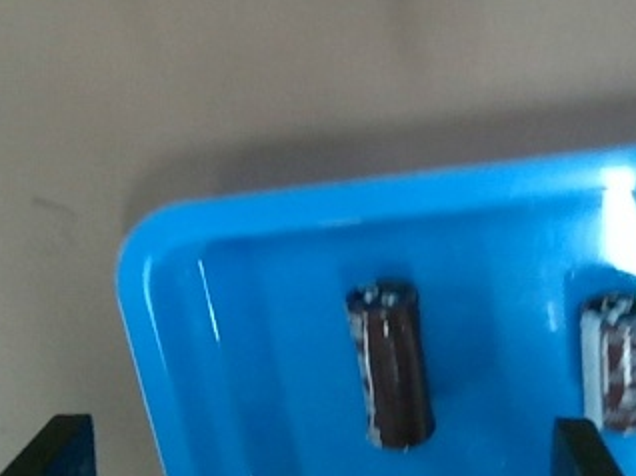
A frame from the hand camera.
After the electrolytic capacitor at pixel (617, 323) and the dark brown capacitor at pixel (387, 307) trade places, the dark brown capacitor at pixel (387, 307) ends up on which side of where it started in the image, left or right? right
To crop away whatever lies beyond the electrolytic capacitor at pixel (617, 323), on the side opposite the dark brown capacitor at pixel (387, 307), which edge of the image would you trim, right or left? right
